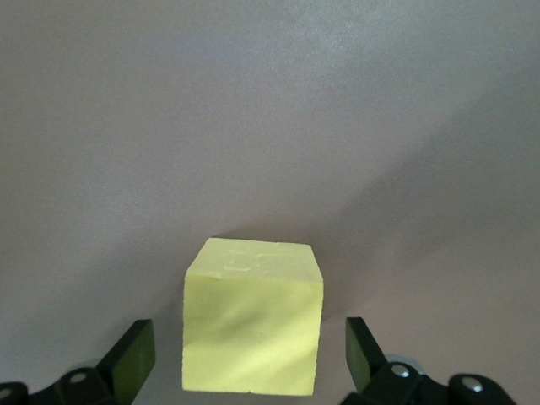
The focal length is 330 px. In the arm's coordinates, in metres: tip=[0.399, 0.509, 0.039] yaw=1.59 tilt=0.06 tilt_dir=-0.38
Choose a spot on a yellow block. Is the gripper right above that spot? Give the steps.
Yellow block: pixel (251, 330)
Where the gripper would land: (250, 322)
Offset right in the image ≈ 0.002 m
Offset up in the image ≈ 0.007 m (as if seen from straight overhead; perspective puts the point's pixel below the landing spot)
Image right, in the arm's axes = (cos(yaw), sin(yaw)) = (cos(1.59), sin(1.59)) = (-0.019, 1.000)
Image up, in the arm's axes = (-sin(yaw), cos(yaw)) = (-1.000, -0.019)
Move = offset right × image right + offset up × image up = 0.002 × (-0.019, 1.000) + 0.007 × (-1.000, -0.019) = (-0.007, 0.002) m
Goal = tip + move = (0.399, 0.509) + (-0.007, 0.002) = (0.392, 0.511) m
Distance to move = √((-0.007)² + 0.002²) = 0.007 m
Lined up (within 0.02 m)? 0.007 < 0.02, so yes
